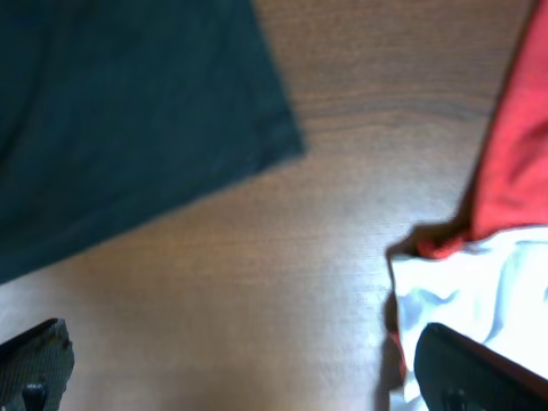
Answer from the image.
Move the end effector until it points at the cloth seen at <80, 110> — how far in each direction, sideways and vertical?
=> 4.2 in to the left and 1.1 in up
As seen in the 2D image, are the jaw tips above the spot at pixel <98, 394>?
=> yes
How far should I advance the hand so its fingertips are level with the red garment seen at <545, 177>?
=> ~5.7 in
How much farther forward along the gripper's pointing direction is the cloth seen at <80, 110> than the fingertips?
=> ~6.7 in
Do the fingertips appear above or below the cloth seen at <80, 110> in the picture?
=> below
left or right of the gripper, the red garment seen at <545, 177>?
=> right
